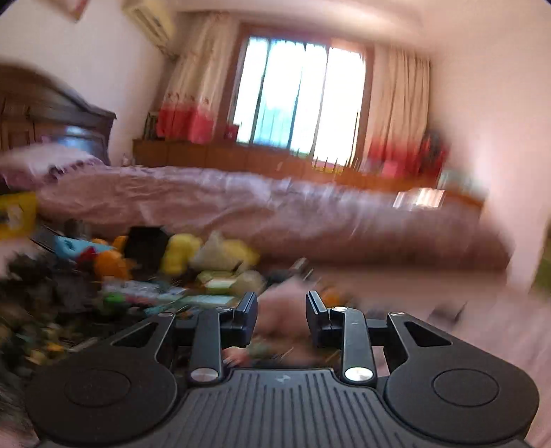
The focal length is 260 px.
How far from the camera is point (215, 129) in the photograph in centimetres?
272.3

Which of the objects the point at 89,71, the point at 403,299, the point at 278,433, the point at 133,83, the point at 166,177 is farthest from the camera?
the point at 133,83

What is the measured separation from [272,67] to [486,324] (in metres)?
3.148

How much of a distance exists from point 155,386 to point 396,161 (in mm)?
2988

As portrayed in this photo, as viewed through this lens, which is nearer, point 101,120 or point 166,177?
point 166,177

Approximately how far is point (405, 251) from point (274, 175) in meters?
1.963

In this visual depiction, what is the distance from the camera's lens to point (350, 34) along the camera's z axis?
2475mm

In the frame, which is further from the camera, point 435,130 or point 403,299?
point 435,130

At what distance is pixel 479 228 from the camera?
0.577m

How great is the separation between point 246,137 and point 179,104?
0.847 metres

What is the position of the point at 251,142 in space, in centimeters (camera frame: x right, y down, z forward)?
(-26.8, -91.7, 284.8)

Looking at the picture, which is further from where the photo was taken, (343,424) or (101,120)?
(101,120)

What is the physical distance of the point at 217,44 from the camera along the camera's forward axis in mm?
2384

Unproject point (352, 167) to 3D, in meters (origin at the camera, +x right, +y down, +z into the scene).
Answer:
(0.746, -0.552, 2.425)

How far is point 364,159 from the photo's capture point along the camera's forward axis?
275.5 cm

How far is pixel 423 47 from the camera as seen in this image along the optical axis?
87.40 inches

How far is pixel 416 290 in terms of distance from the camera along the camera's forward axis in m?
0.414

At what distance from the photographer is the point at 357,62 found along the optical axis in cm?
264.0

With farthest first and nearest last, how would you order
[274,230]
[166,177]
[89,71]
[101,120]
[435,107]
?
1. [435,107]
2. [101,120]
3. [89,71]
4. [166,177]
5. [274,230]

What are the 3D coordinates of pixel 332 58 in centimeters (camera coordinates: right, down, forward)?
(66.1, -201.2, 265.1)

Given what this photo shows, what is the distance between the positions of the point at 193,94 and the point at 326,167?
160.5 centimetres

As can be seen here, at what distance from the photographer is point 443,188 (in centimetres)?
183.9

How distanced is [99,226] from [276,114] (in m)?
2.668
